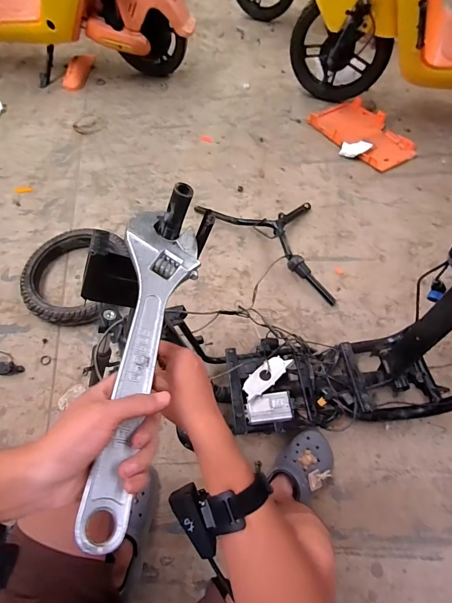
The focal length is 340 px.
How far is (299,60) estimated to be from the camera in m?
1.54

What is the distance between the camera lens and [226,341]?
3.260ft

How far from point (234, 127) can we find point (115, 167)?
535 mm

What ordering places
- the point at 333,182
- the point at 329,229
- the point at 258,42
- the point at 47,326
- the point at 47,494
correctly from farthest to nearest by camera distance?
1. the point at 258,42
2. the point at 333,182
3. the point at 329,229
4. the point at 47,326
5. the point at 47,494

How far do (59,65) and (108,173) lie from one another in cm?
79.9

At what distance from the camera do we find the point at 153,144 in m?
1.53

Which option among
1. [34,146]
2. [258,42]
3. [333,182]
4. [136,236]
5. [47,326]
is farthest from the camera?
[258,42]

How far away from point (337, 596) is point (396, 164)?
1.38 metres

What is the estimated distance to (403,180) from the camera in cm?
135.1

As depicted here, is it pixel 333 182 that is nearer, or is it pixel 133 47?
pixel 333 182

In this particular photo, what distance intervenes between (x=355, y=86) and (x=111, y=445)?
5.659 feet

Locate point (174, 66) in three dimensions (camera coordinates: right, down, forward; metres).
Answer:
(-0.253, -1.091, 1.709)

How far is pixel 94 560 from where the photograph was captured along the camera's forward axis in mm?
424

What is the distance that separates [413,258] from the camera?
116.6 cm

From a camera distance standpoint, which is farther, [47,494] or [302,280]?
[302,280]

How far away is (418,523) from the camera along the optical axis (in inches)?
29.61

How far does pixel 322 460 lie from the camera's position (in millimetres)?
771

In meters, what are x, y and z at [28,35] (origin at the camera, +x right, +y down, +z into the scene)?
(-0.929, -1.226, 1.644)

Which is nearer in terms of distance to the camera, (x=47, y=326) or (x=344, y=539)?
(x=344, y=539)

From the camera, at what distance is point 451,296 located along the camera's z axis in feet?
2.13

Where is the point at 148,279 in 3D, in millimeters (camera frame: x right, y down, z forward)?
(-88, -22, 378)

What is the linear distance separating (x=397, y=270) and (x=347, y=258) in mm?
155

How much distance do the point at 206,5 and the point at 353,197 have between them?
5.657ft
